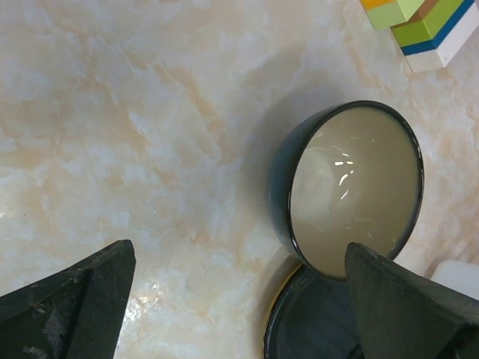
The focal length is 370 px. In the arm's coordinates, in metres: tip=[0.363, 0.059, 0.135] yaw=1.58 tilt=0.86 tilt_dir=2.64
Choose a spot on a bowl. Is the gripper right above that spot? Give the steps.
Bowl: at (347, 166)
Going straight down, the gripper lands at: (152, 210)
Offset right in the image ≈ 0.149 m
Offset up in the image ≈ 0.029 m
Image right, in the arm's axes = (cos(yaw), sin(yaw)) = (cos(1.58), sin(1.58)) = (-0.009, 1.000)
Image up, in the arm's axes = (-sin(yaw), cos(yaw)) = (-1.000, -0.009)
Move = offset right × image right + offset up × image up = 0.149 × (-0.009, 1.000) + 0.029 × (-1.000, -0.009) = (-0.030, 0.149) m
Target = tip + move = (0.363, 0.059) + (-0.030, 0.149) = (0.333, 0.208) m
Distance to move = √((-0.030)² + 0.149²) = 0.152 m
Lined up (within 0.02 m)? 0.152 ≥ 0.02, so no
